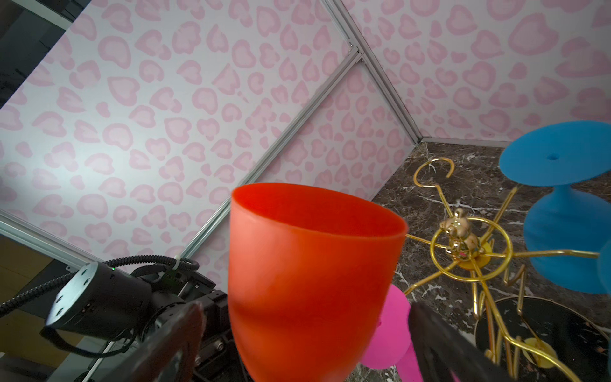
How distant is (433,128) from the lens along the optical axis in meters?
0.77

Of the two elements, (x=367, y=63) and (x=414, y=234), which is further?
(x=367, y=63)

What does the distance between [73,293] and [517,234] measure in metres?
0.70

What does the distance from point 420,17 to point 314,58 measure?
307 mm

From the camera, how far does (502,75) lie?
0.48m

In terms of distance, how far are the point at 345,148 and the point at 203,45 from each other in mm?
542

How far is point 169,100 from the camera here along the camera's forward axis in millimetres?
619

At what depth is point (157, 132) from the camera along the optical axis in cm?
62.9

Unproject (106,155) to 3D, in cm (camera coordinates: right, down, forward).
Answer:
(-56.0, -9.7, 60.6)

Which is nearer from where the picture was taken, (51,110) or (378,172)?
(51,110)

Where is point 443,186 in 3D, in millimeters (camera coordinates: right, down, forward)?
(412, -16, 629)

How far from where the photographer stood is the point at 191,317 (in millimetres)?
91

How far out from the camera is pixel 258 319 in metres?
0.09

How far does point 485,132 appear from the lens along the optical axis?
2.036 ft

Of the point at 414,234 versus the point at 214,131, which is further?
the point at 214,131

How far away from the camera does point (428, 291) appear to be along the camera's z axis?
488 millimetres

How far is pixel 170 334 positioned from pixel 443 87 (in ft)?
2.53

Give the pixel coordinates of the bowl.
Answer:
(307, 274)
